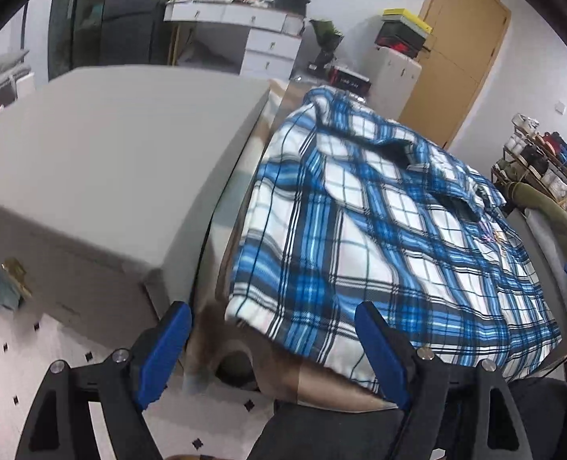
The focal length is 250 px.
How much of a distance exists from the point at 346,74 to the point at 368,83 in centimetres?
13.7

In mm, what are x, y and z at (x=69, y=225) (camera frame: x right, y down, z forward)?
(-86, -3, 72)

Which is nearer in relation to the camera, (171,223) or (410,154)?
(171,223)

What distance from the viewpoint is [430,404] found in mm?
44

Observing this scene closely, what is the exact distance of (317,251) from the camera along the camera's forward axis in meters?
0.133

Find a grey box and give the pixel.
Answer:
(105,161)

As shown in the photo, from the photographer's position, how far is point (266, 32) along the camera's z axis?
1.141 metres

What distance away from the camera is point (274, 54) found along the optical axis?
1254mm

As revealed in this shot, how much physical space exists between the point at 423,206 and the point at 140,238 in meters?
0.266

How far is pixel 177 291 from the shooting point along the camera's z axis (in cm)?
10.0

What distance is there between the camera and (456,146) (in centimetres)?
205.8

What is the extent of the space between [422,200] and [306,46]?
5.907ft

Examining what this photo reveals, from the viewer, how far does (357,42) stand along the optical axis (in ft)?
4.705

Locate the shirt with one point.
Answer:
(383, 241)

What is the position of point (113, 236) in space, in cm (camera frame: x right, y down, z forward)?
(-6.4, 0.2, 7.7)

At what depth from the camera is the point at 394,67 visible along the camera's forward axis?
1202 millimetres

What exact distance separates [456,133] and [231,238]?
281.8cm

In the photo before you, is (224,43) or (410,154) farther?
(224,43)

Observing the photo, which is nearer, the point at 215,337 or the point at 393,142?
the point at 215,337
